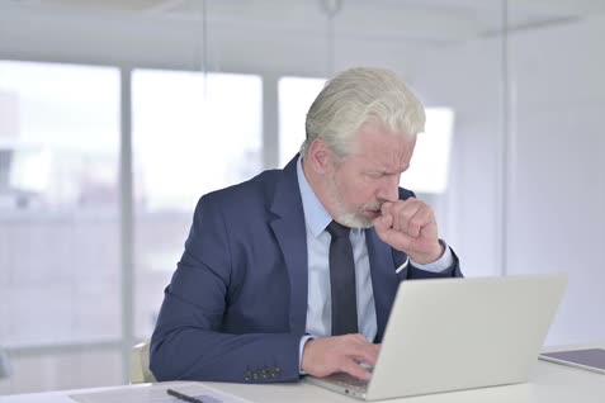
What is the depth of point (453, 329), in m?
2.00
